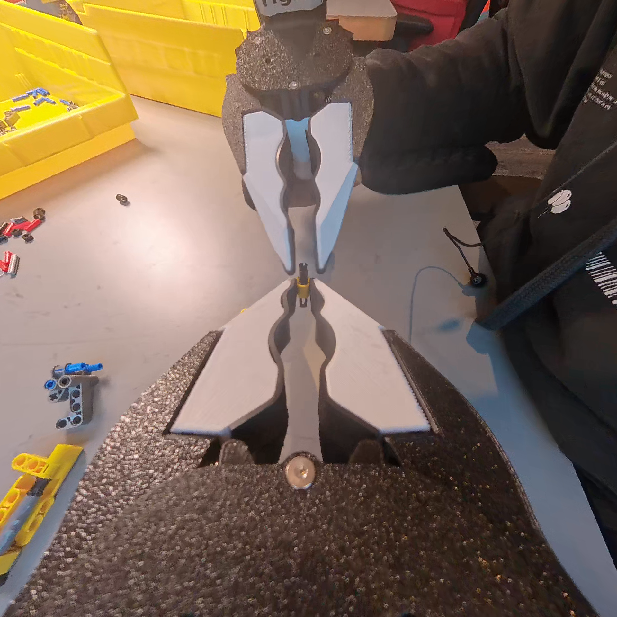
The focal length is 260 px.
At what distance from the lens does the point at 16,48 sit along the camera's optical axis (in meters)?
0.389

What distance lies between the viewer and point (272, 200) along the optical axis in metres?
0.147

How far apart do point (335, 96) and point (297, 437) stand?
210 mm

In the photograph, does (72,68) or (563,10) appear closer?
(563,10)

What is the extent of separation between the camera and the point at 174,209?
0.281m

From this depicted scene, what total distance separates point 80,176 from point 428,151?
417 mm

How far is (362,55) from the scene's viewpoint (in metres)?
0.524

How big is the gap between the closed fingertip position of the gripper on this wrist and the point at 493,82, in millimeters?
305

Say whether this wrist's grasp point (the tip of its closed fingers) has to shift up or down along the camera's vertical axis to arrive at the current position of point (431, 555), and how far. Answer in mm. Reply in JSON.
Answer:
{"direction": "down", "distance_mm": 54}

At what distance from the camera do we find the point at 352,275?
0.234 meters

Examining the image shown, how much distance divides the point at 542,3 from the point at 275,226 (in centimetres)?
31.6

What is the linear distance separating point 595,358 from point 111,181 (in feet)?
1.489

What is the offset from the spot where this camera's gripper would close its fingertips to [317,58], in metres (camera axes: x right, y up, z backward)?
(0.005, 0.137, -0.004)

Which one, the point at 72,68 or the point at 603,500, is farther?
the point at 72,68

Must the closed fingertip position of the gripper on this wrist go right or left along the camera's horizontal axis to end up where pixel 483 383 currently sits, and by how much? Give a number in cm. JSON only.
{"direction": "right", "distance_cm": 12.3}

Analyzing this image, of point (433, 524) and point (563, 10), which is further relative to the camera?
point (563, 10)

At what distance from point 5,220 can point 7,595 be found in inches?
12.63

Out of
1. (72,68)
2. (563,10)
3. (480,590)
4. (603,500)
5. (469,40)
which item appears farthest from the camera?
(72,68)

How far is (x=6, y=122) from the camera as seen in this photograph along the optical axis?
0.361 meters

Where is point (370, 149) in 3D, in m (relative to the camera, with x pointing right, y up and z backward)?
(0.071, 0.181, -0.294)

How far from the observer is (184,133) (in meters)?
0.367

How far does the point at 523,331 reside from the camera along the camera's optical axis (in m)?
0.182

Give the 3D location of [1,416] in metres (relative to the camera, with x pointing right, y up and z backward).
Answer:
(-0.200, -0.071, -0.169)

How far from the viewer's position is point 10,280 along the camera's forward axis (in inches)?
8.98

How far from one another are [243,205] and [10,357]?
23.1cm

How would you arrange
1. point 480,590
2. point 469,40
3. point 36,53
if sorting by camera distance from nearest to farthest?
point 480,590 → point 469,40 → point 36,53

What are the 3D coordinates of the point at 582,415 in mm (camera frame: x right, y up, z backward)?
(152, -59, -144)
